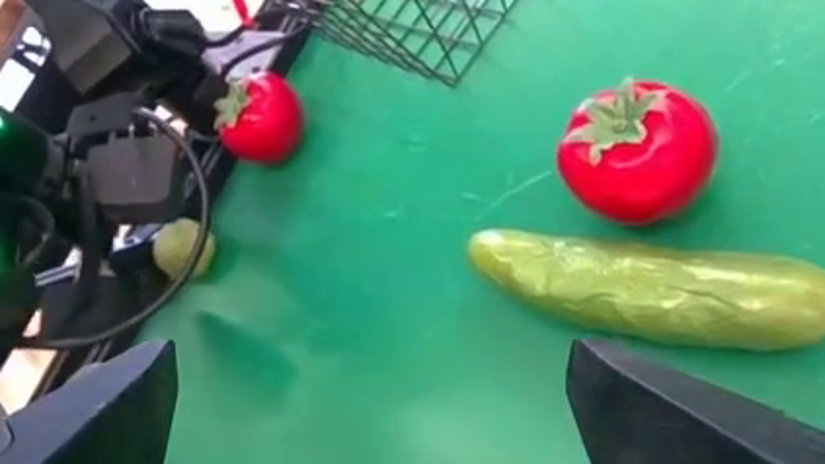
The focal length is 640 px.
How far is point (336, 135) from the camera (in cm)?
50.7
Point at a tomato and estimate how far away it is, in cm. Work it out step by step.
Position in the image: (638, 151)
Edges: (572, 118), (704, 185)
Span in pixels = sqrt((704 - 572)**2 + (185 - 118)**2) = 148 px
True span ~ 6.7 cm
Depth = focal length * true span / span in pixels = 640 * 6.7 / 148 = 29.0 cm
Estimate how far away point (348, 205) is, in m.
0.468
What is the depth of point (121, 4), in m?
0.460
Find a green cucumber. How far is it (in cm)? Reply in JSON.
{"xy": [658, 289], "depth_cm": 27.8}
